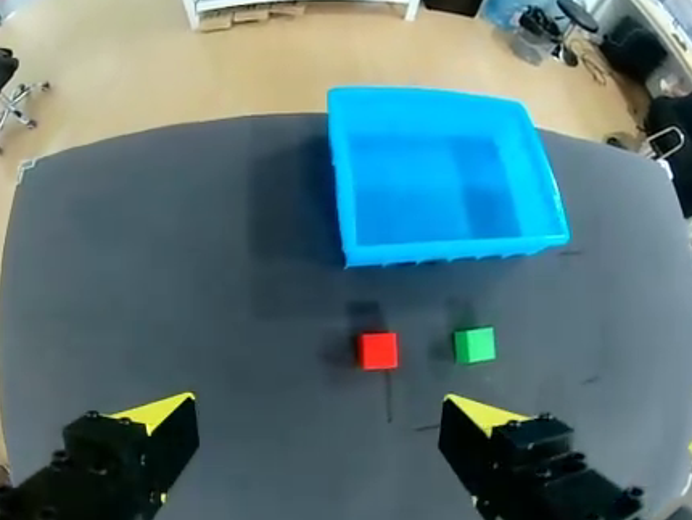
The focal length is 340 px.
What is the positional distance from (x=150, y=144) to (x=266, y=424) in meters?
0.34

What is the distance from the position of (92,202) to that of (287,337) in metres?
0.28

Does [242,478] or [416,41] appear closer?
[242,478]

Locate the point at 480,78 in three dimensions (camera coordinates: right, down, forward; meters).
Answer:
(0.669, -0.888, 1.392)

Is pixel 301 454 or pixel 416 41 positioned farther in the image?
pixel 416 41

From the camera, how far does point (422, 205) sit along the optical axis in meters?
0.35

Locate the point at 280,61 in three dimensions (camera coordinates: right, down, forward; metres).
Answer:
(-0.267, -0.874, 1.286)

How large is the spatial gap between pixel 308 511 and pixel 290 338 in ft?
0.57

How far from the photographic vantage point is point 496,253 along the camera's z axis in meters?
0.32

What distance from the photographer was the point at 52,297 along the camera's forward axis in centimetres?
27.4

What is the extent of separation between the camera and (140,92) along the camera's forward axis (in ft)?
3.92

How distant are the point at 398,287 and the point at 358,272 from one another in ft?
0.14

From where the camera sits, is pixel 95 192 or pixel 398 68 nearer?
pixel 95 192

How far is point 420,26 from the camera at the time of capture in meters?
1.44

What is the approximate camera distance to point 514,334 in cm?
32.6

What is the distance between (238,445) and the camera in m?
0.27

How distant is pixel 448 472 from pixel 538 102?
177.9cm

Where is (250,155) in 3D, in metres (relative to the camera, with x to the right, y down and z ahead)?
(-0.103, -0.115, 0.347)

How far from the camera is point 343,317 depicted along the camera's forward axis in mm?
312

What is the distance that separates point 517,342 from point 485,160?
0.697 feet

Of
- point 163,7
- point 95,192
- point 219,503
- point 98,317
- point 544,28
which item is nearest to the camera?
point 219,503

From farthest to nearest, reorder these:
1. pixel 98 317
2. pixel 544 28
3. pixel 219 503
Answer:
pixel 544 28
pixel 98 317
pixel 219 503

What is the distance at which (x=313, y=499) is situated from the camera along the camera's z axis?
263 mm
